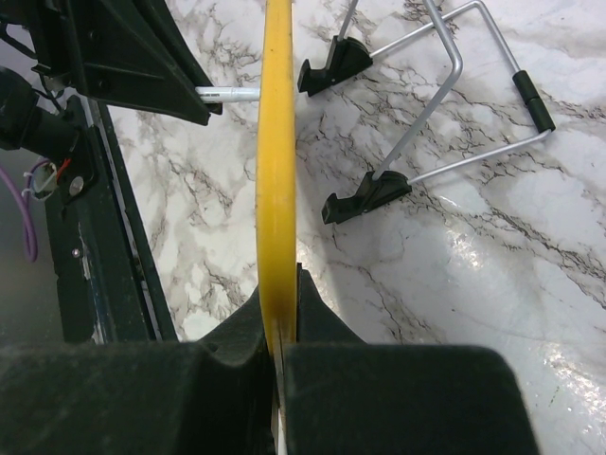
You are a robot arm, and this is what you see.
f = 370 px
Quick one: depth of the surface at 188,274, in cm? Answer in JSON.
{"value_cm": 39.0}
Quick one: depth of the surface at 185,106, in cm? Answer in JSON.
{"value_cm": 24.1}
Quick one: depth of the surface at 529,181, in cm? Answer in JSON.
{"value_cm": 26.5}
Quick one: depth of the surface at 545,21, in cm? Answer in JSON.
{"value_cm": 29.2}
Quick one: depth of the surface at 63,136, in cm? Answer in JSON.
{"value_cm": 52.8}
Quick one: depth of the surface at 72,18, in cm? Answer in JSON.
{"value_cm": 20.8}
